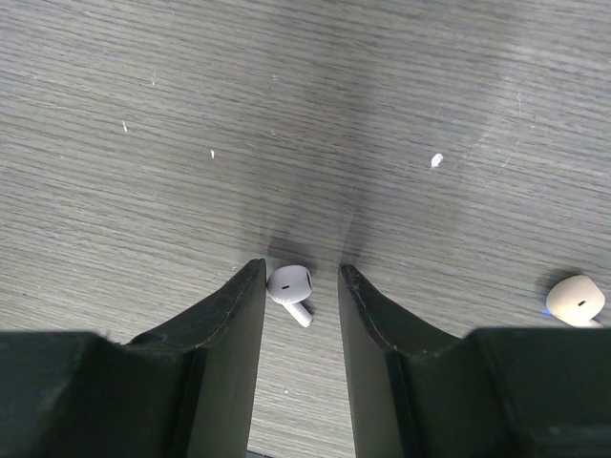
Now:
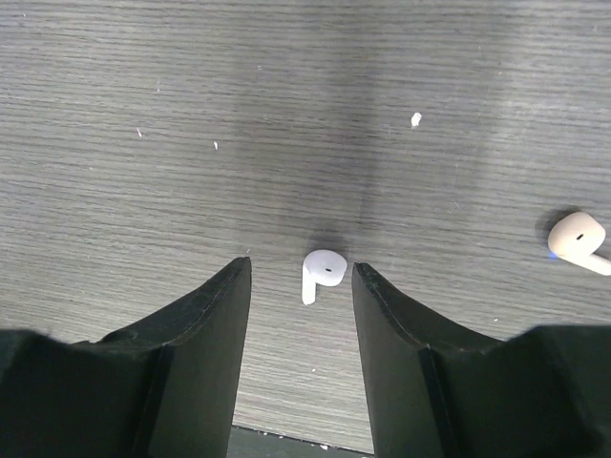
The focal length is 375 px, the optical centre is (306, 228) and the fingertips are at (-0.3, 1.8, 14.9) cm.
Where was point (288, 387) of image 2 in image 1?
[257, 405]
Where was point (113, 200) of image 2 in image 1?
[85, 195]
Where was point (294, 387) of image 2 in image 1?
[263, 406]
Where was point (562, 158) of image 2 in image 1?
[576, 221]
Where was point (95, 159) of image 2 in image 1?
[69, 148]
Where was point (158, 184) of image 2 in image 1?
[140, 186]
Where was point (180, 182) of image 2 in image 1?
[167, 187]
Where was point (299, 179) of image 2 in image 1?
[301, 203]
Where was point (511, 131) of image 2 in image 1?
[532, 186]
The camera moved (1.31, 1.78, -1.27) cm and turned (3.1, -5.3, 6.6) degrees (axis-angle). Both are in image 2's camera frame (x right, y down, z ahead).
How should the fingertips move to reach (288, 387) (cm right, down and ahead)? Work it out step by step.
Same point in image 1: (257, 405)
Lens distortion: small
Corrected for the turn = (257, 405) rotated by (-3.1, 5.3, -6.6) degrees = (313, 432)
Disparity in y = 432 - 387 = 45 px
Pixels from centre = 432 - 228 = 204 px
Depth = (focal length * move down - pixels from centre * move ahead) / disparity = (375 * 1.78 - 204 * (-1.27)) / 45 = (667.5 - (-259.08)) / 45 = 926.58 / 45 = 20.6 cm
Right of the camera = (x - centre x) * depth / focal length = (288 - 306) * 20.6 / 375 = -1.0 cm
Down from the camera = (y - centre y) * depth / focal length = (387 - 228) * 20.6 / 375 = 8.7 cm
Offset = (right, down, depth) - fingertips = (-1.0, 8.7, 20.6) - (-0.3, 1.8, 14.9) = (-0.7, 6.9, 5.7) cm
Between the fingers? no
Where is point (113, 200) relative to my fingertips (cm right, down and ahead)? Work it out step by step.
Same point in image 1: (85, 195)
Lens distortion: small
Corrected for the turn = (85, 195) rotated by (-3.1, 5.3, -6.6) degrees = (129, 239)
Disparity in y = 239 - 200 = 39 px
Pixels from centre = 239 - 228 = 11 px
Depth = (focal length * move down - pixels from centre * move ahead) / disparity = (375 * 1.78 - 11 * (-1.27)) / 39 = (667.5 - (-13.97)) / 39 = 681.47 / 39 = 17.5 cm
Right of the camera = (x - centre x) * depth / focal length = (113 - 306) * 17.5 / 375 = -9.0 cm
Down from the camera = (y - centre y) * depth / focal length = (200 - 228) * 17.5 / 375 = -1.3 cm
Offset = (right, down, depth) - fingertips = (-9.0, -1.3, 17.5) - (-0.3, 1.8, 14.9) = (-8.7, -3.1, 2.6) cm
Between the fingers? no
